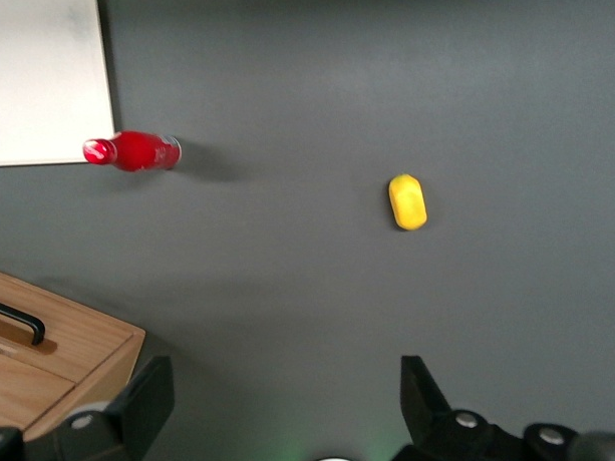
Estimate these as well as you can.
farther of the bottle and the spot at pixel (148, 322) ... spot at pixel (148, 322)
